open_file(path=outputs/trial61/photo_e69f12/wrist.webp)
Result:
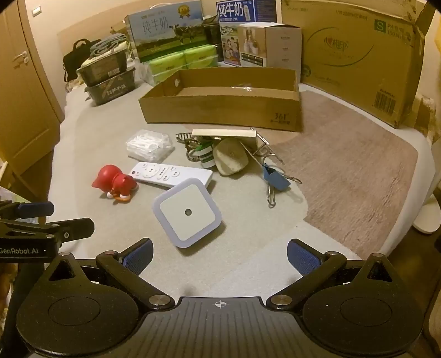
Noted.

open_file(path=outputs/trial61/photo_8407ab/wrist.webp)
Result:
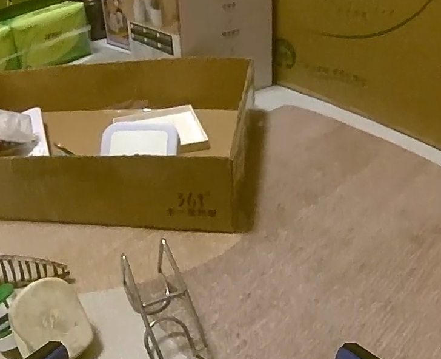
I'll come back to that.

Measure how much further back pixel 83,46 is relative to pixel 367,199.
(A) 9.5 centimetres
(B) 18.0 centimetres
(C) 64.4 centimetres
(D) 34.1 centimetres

D

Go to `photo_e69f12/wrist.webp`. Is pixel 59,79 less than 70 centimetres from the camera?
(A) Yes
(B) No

B

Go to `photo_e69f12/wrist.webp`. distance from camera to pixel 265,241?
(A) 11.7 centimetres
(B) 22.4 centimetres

B

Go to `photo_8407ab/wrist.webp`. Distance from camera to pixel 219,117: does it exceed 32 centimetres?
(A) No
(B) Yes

B

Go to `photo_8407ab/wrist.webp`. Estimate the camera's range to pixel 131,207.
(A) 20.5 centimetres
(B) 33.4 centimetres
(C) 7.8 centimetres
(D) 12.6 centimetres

B

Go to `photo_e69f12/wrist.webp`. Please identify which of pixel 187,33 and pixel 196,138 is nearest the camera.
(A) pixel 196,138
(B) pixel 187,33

A

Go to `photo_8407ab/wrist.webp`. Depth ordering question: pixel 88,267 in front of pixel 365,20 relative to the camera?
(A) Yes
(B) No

A

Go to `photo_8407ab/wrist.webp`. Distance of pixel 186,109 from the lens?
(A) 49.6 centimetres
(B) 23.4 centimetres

A

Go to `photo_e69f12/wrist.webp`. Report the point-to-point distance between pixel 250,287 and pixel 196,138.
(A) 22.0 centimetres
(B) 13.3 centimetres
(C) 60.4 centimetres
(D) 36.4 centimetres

A

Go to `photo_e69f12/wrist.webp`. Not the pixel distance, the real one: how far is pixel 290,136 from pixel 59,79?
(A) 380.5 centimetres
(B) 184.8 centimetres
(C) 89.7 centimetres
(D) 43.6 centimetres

B

